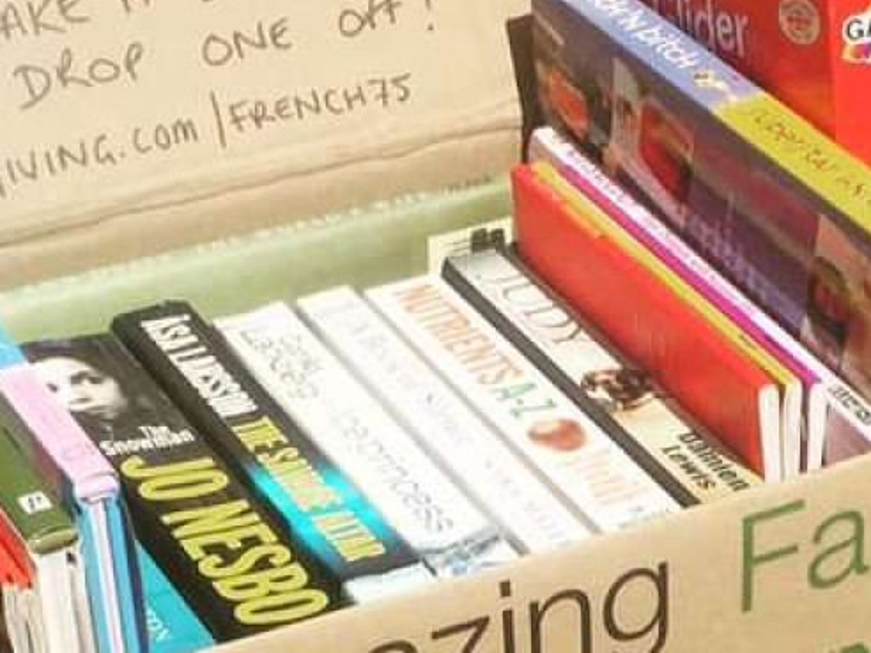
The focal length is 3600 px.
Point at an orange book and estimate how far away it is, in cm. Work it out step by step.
Pixel: (655, 317)
Edge pixels: (514, 183), (793, 462)
Span in pixels = sqrt((793 - 514)^2 + (462 - 183)^2) = 395 px
True span ≈ 13.1 cm
Distance from the camera = focal length * true span / span in pixels = 3600 * 13.1 / 395 = 119.4 cm
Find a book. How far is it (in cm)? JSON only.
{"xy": [2, 384], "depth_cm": 106.1}
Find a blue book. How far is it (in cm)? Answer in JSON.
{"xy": [765, 197], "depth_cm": 116.1}
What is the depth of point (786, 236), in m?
1.156
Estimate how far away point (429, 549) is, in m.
1.110
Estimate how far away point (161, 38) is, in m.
1.231
